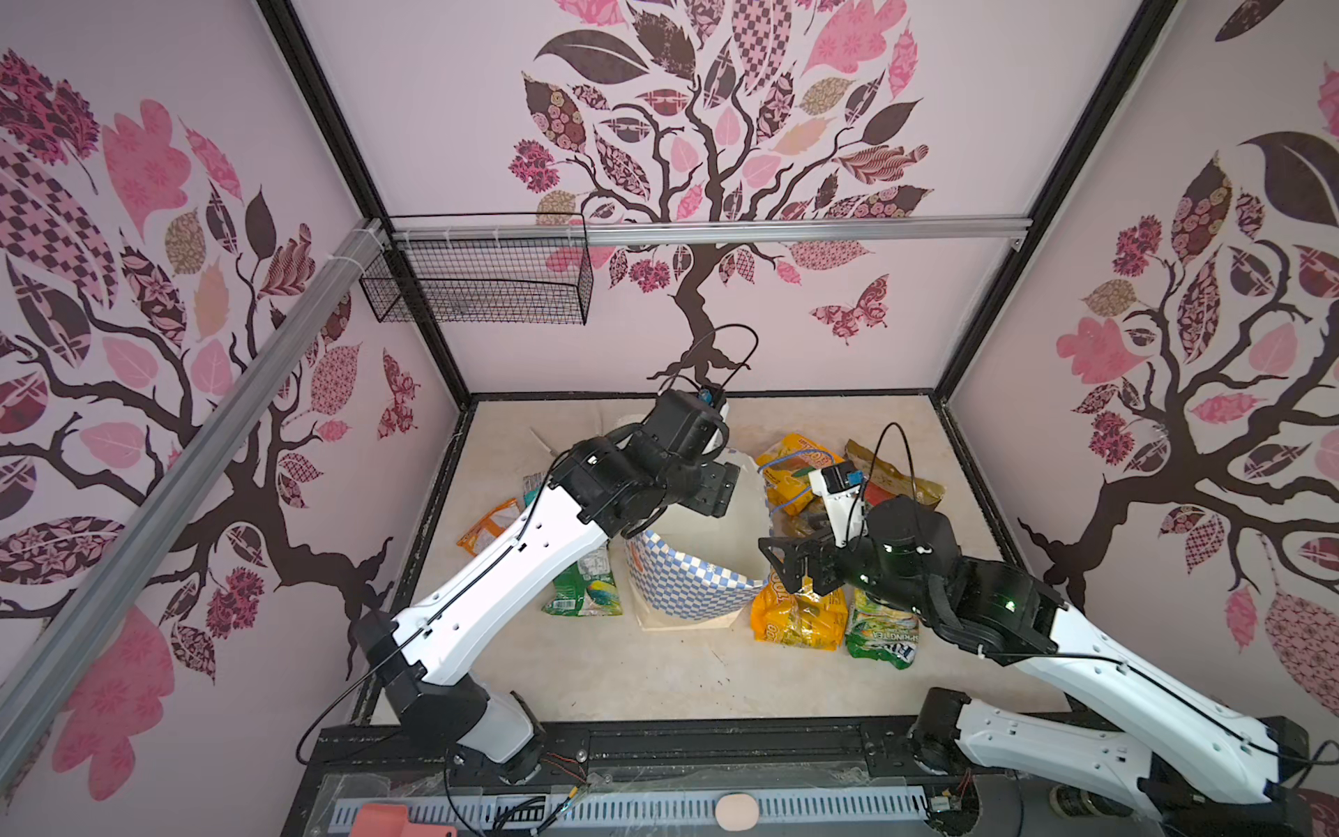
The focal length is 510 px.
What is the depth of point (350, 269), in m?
0.810
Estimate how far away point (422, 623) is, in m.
0.409
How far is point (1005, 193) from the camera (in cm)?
91.1
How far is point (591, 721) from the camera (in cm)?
79.9
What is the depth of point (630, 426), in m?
0.512
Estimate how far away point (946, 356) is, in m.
1.215
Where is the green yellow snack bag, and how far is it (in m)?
(871, 630), 0.853 m
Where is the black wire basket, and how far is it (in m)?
(457, 282), 1.242 m
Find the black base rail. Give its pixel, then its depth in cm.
(362, 762), 77.2 cm
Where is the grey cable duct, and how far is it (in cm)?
(344, 815), 72.1 cm
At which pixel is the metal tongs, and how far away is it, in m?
(542, 443), 1.123 m
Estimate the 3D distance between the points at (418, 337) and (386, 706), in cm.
71.0
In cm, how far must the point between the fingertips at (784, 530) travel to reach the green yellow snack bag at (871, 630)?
32.7
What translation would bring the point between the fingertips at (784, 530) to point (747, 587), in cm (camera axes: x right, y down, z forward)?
-4.7, 8.1, 1.9
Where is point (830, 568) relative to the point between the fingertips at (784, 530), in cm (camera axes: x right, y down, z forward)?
3.3, 2.7, -9.3
